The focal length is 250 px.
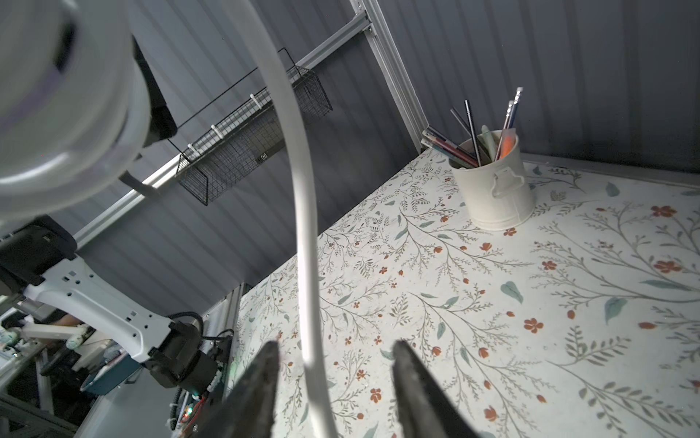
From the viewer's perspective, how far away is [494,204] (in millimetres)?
359

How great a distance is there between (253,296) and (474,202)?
597mm

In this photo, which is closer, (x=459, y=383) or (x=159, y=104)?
(x=159, y=104)

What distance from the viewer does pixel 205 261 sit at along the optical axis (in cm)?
72.9

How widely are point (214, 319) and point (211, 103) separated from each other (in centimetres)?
56.2

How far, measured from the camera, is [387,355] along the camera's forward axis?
1.129 ft

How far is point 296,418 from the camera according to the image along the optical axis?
1.159 ft

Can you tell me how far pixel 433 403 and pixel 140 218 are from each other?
80.5 cm

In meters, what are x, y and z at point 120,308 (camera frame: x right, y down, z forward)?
(-0.370, 0.148, 0.414)

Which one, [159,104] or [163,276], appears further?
[163,276]

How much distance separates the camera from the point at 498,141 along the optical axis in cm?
37.5

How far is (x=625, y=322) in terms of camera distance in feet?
0.758

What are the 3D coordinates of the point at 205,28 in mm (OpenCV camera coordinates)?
(-312, -405, 571)

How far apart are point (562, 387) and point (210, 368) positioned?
0.556 m

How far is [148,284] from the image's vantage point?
0.704m

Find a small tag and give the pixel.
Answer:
(264, 155)

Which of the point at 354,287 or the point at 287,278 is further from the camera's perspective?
the point at 287,278

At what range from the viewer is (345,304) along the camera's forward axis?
465mm
